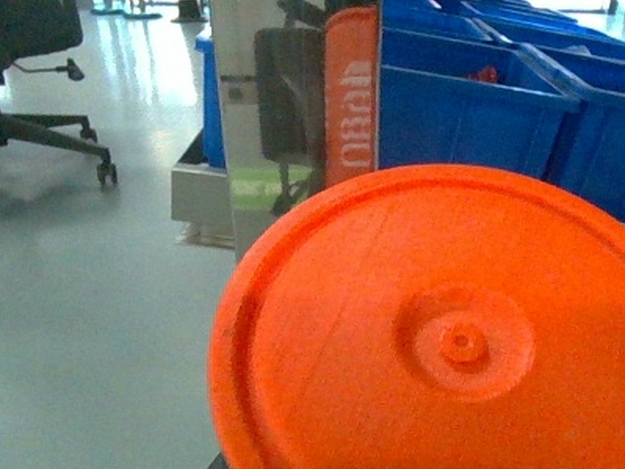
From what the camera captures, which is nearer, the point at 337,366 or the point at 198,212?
the point at 337,366

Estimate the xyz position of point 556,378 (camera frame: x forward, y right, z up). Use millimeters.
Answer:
(60, 24, -14)

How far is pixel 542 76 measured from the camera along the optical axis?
89.3 cm

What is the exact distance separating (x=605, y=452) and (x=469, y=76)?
1084 mm

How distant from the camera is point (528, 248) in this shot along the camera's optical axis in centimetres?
6.5

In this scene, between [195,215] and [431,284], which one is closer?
[431,284]

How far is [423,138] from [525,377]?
78.1cm

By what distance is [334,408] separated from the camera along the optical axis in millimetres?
61

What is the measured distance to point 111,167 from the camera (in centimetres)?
182.7

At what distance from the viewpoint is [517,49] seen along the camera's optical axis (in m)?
1.088

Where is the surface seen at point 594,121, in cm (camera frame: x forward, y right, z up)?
(79.2, 36.0, 14.5)

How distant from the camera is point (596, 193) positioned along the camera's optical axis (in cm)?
84.1

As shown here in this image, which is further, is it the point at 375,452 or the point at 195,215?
the point at 195,215

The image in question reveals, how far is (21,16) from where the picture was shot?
5.346ft

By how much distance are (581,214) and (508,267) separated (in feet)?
0.034

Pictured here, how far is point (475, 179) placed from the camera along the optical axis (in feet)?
0.225

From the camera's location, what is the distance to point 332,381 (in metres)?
0.062

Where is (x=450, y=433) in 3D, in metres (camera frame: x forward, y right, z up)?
(0.059, 0.014, -0.020)
